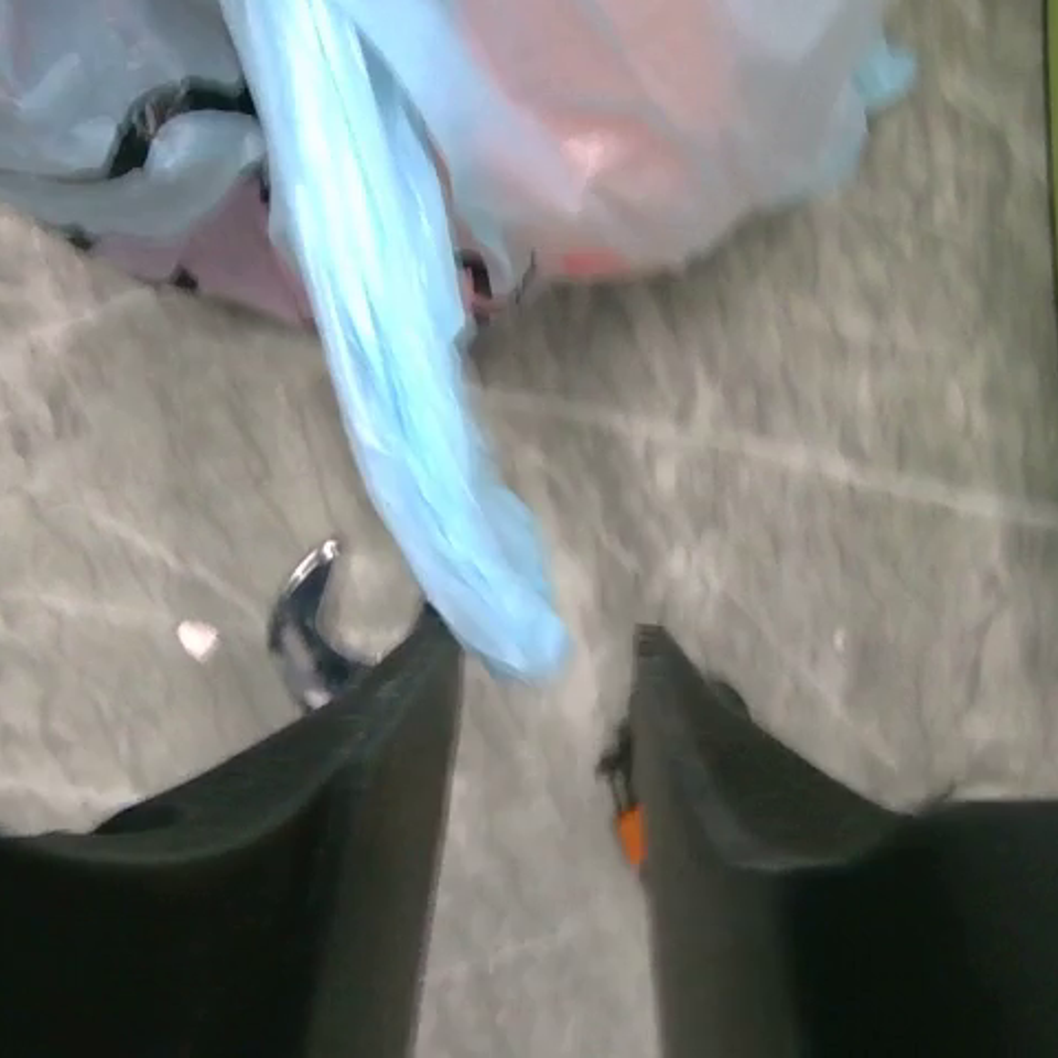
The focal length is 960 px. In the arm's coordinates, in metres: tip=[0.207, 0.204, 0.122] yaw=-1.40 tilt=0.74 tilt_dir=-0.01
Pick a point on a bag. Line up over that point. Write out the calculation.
Bag: pixel (355, 164)
Going straight down, the gripper lands at: (540, 644)
Offset right in the image: about -0.025 m
Offset up in the image: about 0.067 m
Image right, in the arm's axes = (cos(yaw), sin(yaw)) = (cos(-1.40), sin(-1.40)) = (0.170, -0.985)
Image up, in the arm's axes = (-sin(yaw), cos(yaw)) = (0.985, 0.170)
Move = offset right * image right + offset up * image up = -0.025 * (0.170, -0.985) + 0.067 * (0.985, 0.170) = (0.062, 0.036) m
Target = tip + move = (0.207, 0.204) + (0.062, 0.036) = (0.269, 0.240) m
Distance to move = sqrt(0.062^2 + 0.036^2) = 0.072 m
Lined up before moving (within 0.02 m)? 0.072 >= 0.02, so no
